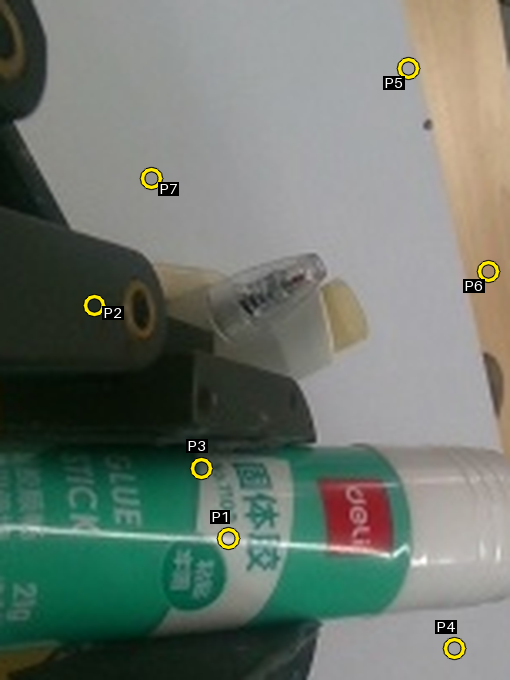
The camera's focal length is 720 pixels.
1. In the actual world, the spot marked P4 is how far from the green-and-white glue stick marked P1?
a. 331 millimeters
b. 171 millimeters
a
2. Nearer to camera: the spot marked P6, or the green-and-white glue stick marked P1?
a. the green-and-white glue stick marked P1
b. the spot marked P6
a
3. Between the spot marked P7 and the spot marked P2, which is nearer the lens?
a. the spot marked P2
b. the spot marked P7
a
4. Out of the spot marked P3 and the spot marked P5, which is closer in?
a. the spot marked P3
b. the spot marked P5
a
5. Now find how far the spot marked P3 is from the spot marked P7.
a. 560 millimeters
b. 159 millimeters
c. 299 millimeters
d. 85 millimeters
b
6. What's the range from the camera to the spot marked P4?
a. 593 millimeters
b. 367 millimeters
b
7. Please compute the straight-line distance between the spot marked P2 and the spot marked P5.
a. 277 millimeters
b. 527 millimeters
a
